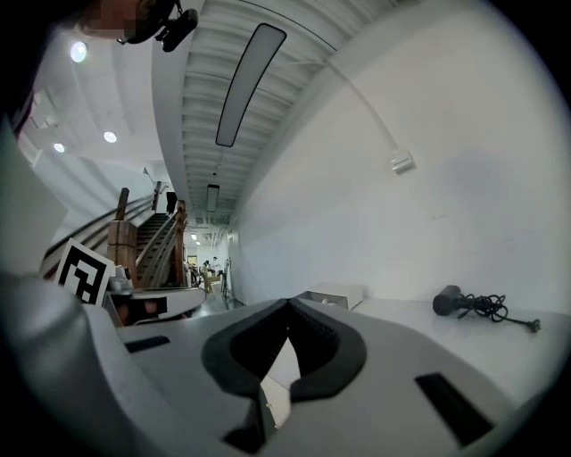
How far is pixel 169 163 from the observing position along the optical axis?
1411 millimetres

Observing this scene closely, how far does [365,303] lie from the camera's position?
1.798ft

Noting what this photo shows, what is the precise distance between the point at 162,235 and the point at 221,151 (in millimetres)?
1658

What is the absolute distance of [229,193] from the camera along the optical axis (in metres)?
2.78

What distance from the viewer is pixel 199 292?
14.7 centimetres

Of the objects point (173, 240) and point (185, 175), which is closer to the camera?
point (185, 175)

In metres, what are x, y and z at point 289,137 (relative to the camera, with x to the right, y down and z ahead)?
(0.015, -0.921, 1.201)

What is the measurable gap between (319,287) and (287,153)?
119.6 cm

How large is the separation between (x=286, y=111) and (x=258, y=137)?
0.53 metres

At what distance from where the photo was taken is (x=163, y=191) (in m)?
2.67

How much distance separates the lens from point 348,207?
0.70 meters

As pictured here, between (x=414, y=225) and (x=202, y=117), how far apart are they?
2075 millimetres

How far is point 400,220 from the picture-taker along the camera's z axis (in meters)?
0.48

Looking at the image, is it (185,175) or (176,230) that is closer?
(185,175)

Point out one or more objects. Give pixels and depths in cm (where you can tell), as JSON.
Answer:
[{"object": "box", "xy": [332, 296], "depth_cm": 58.7}, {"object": "hair dryer", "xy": [449, 300]}]

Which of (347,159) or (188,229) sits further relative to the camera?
(188,229)

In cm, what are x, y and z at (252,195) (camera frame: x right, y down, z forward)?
(-55.1, -54.8, 204.9)

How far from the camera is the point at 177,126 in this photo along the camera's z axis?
1.02m
